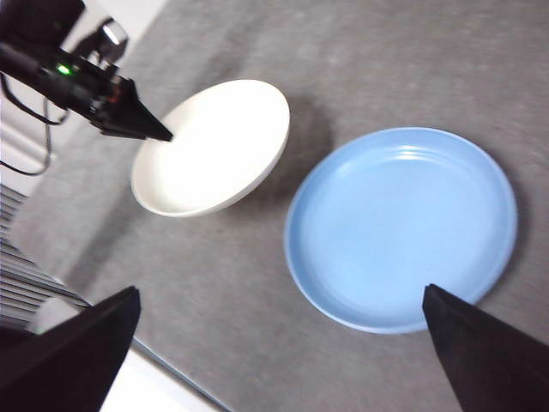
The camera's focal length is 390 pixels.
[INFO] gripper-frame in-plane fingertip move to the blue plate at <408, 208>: 119 mm right, 62 mm down
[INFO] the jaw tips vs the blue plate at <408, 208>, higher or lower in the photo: lower
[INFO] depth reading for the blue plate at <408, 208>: 362 mm
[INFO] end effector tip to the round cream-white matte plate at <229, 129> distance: 380 mm
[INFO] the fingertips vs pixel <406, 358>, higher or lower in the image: higher
